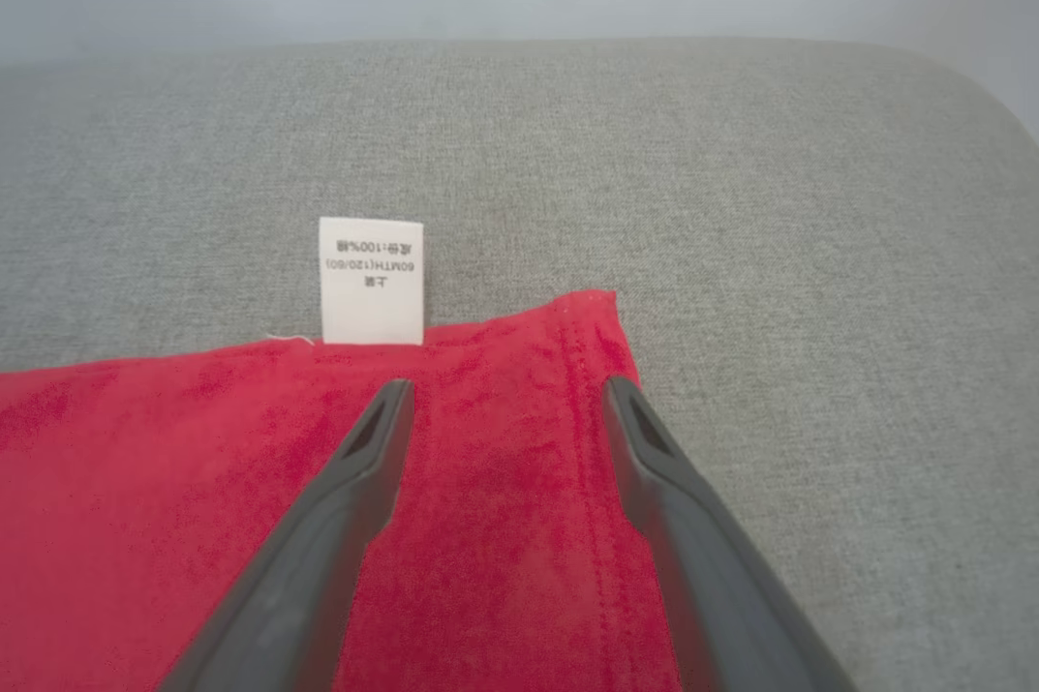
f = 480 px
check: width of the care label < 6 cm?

yep

